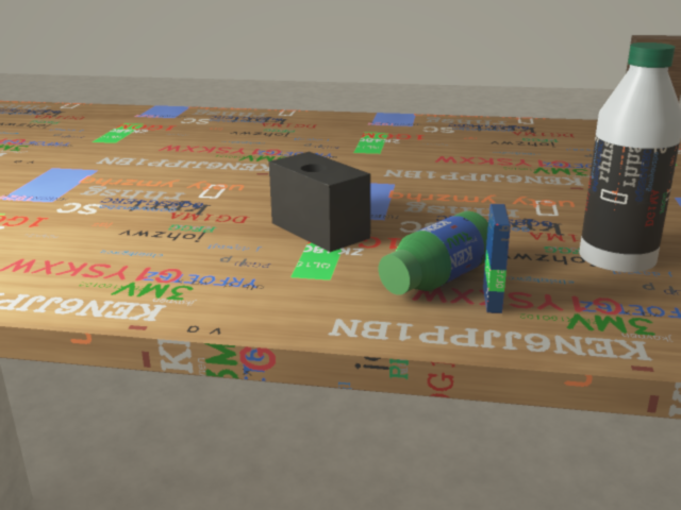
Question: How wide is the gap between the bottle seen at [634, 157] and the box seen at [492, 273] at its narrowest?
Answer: 0.092 metres

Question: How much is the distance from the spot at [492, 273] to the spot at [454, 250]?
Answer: 0.040 metres

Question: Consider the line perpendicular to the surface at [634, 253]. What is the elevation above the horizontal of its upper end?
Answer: 1°

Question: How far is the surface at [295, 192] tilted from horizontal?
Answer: 90°

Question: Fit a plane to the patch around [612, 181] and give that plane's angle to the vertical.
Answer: 0°

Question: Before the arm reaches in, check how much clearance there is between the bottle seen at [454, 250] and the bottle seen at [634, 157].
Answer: 0.080 metres

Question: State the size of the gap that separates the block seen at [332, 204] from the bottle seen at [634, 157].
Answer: 0.173 metres

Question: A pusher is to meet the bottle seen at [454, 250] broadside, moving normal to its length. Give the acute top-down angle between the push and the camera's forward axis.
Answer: 44°

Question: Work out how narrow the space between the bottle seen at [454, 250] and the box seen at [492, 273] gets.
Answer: 0.010 metres

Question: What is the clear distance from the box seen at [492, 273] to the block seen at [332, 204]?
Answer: 0.124 metres

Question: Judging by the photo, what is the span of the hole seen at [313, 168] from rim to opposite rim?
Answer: 0.022 metres

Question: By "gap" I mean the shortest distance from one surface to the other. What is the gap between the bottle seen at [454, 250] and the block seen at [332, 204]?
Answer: 0.069 metres

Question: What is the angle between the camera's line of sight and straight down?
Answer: 65°

